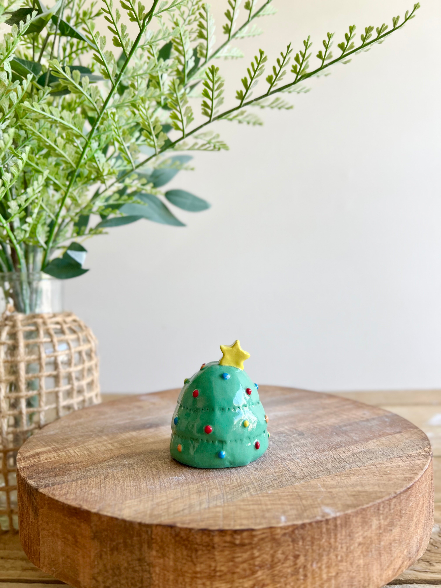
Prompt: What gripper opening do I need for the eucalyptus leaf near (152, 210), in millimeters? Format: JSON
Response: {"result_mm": 22}

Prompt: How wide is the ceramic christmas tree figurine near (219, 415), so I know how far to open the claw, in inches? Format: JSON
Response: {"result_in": 2.3}

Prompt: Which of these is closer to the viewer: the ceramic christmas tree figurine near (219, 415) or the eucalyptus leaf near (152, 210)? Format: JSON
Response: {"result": "ceramic christmas tree figurine"}

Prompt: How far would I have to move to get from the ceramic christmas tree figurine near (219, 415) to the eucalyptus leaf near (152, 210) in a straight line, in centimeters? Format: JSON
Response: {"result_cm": 22.7}

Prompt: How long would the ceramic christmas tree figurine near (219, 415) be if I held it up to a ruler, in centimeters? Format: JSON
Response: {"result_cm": 8.4}

